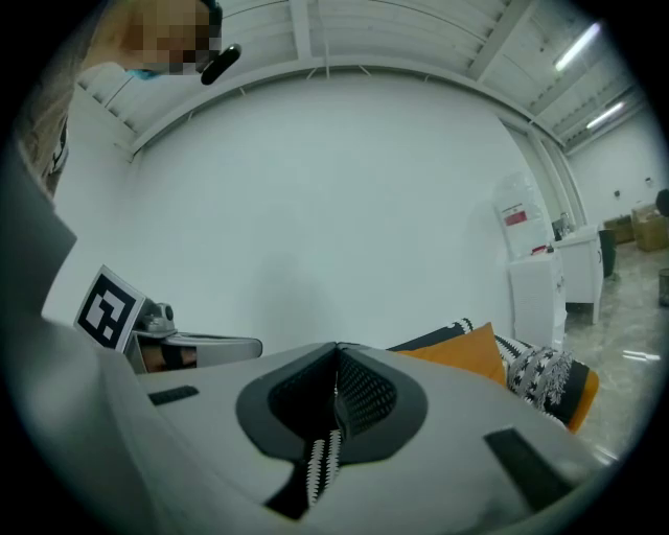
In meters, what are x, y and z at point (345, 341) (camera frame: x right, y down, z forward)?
(0.039, 0.343, 0.674)

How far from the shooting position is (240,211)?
2.415 ft

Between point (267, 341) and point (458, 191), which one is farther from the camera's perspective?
point (458, 191)

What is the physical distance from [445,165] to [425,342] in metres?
1.051

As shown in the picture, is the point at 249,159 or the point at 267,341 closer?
the point at 267,341

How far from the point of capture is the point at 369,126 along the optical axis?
0.815 m

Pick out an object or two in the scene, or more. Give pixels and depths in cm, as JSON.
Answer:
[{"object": "orange cushion", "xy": [455, 349], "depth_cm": 47.1}]

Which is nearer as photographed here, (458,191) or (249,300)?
(249,300)

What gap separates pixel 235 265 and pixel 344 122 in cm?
107.9

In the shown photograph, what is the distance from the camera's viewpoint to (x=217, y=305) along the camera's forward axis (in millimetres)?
680

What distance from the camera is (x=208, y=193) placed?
0.748m

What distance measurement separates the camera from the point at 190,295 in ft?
2.237

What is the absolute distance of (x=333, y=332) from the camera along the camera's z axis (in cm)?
67.9

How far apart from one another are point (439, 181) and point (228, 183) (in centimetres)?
124.3

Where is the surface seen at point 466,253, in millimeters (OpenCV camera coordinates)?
(722, -66, 734)

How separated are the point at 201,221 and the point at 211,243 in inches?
7.06

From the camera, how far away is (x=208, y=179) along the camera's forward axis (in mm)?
760

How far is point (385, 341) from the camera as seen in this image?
678 mm
